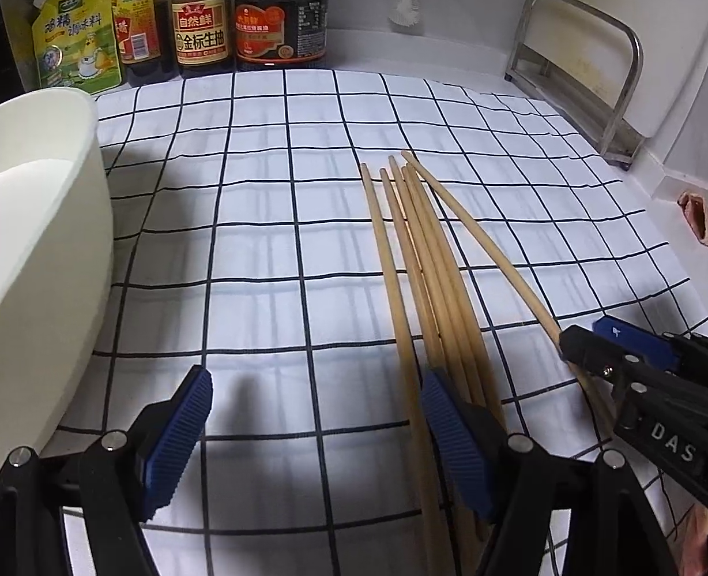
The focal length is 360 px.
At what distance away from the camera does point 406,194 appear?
22.4 centimetres

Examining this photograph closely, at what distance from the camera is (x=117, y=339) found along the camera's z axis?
0.14 meters

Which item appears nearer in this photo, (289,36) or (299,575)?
(299,575)

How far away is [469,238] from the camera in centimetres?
21.2

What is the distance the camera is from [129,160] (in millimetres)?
221

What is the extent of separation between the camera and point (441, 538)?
112mm

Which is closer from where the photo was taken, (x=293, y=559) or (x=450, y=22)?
(x=293, y=559)

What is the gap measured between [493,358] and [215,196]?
7.36 inches

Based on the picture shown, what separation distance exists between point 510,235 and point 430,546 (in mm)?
189

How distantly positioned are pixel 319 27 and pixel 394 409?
1.158ft

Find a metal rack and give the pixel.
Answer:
[577, 71]

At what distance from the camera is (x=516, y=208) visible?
23.8cm

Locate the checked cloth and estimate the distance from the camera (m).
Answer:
[260,238], 0.190 m

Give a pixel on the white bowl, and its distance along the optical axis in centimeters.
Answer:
(48, 250), 7.9 centimeters

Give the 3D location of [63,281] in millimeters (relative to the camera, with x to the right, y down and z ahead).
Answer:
(-100, -2, 92)

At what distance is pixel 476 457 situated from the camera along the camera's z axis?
75 mm

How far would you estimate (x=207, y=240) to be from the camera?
0.601ft

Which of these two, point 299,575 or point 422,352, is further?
point 422,352

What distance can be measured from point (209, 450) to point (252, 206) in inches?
5.56

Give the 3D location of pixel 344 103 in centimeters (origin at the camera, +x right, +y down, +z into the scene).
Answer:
(-0.5, -16.4, 28.4)
